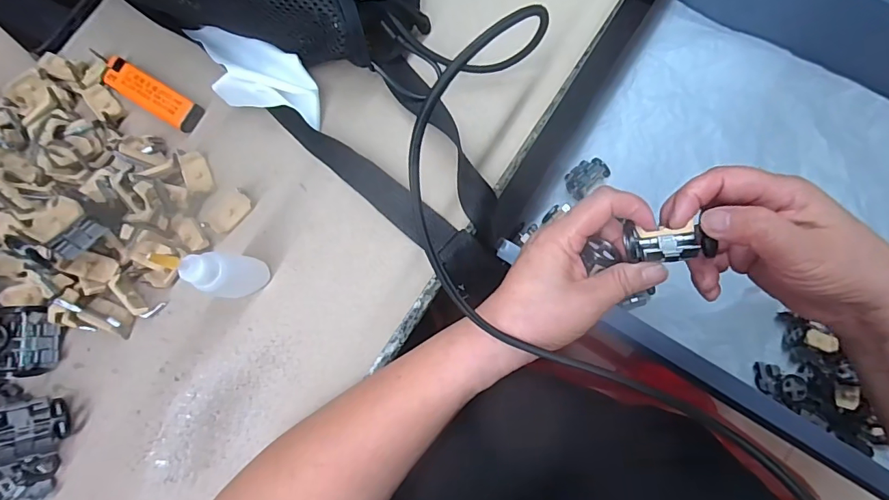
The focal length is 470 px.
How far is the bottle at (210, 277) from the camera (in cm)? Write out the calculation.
Endpoints: (150, 260), (270, 277)
Real span ≈ 7.4 cm
Apparent span = sqrt((270 - 150)^2 + (277 - 260)^2) = 121 px
Distance from the camera = focal length * real span / apparent span = 470 * 7.4 / 121 = 28.7 cm
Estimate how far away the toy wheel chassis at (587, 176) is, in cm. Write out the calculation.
Endpoints: (566, 190), (606, 163)
Real span ≈ 5.6 cm
Apparent span = sqrt((606 - 566)^2 + (190 - 163)^2) = 48 px
Distance from the camera = focal length * real span / apparent span = 470 * 5.6 / 48 = 54.8 cm
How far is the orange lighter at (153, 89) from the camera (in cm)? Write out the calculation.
Endpoints: (105, 61), (200, 120)
Real span ≈ 8.3 cm
Apparent span = sqrt((200 - 105)^2 + (120 - 61)^2) = 112 px
Distance from the camera = focal length * real span / apparent span = 470 * 8.3 / 112 = 34.8 cm
